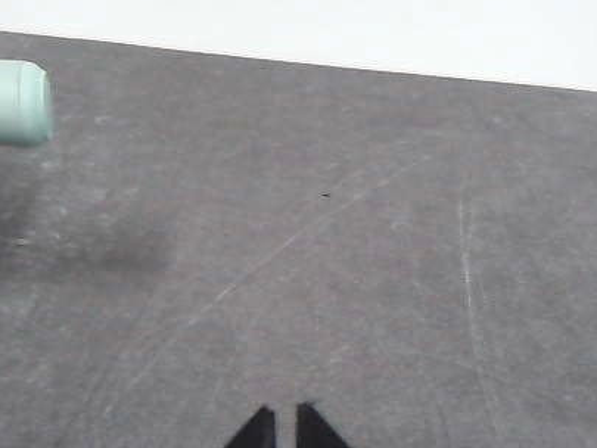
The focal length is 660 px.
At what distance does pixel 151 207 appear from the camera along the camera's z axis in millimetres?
415

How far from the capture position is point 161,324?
31.8 centimetres

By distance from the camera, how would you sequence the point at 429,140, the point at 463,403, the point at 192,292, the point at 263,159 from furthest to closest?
the point at 429,140
the point at 263,159
the point at 192,292
the point at 463,403

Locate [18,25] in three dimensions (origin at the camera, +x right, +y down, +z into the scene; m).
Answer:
(-0.280, -0.198, 0.676)

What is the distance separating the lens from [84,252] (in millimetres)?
362

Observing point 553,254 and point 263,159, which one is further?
point 263,159

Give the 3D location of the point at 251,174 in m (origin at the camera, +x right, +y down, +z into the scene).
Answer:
(-0.033, -0.035, 0.472)

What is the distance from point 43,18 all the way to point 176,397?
524mm

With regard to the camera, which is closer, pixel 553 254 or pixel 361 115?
pixel 553 254

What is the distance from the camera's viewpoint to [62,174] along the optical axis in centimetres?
43.4

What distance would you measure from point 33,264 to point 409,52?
0.491 metres

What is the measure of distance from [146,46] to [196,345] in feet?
1.517

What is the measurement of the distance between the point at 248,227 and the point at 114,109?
0.650 ft

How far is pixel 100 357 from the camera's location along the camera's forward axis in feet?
0.963

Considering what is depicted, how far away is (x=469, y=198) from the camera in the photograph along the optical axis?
485 mm

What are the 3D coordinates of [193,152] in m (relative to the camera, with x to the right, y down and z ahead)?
(-0.077, -0.052, 0.491)

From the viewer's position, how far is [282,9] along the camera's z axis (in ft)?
2.254

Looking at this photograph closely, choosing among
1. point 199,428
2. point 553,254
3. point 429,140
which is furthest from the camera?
point 429,140

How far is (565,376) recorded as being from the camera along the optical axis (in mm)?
325

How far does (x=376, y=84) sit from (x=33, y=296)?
1.478 feet

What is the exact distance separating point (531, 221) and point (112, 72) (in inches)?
15.08

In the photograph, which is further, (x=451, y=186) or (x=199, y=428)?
(x=451, y=186)

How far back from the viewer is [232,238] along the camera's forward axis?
1.299 ft
